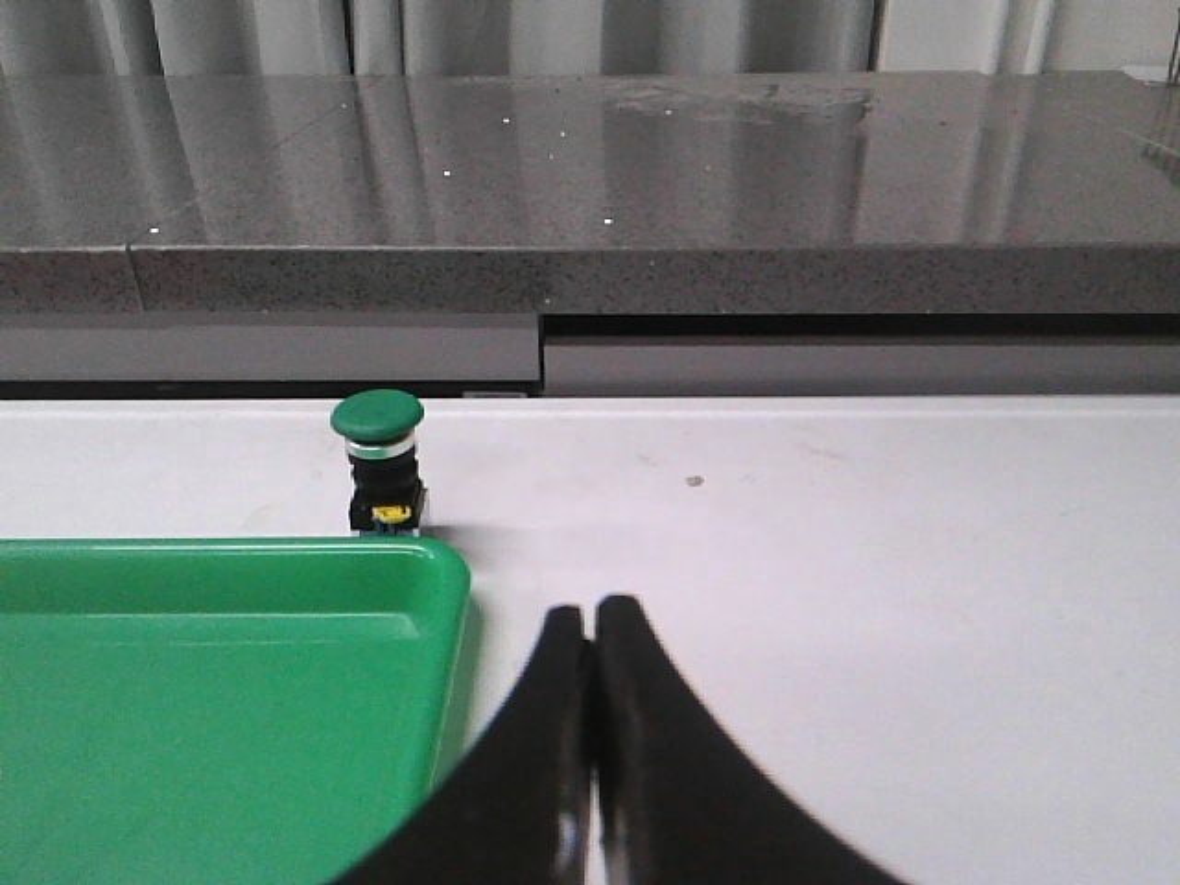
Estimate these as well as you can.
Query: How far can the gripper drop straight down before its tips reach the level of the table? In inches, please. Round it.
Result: 7 in.
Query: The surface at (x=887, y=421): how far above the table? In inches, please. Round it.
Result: 0 in.
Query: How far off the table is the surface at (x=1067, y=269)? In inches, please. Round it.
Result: 3 in.
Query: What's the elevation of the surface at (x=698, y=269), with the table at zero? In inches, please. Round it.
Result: 3 in.
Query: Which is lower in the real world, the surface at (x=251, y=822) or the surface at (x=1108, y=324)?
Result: The surface at (x=251, y=822).
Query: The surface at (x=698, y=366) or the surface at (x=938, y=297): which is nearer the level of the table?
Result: The surface at (x=698, y=366).
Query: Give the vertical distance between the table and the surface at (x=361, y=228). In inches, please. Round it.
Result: 4 in.
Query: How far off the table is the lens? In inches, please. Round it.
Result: 10 in.
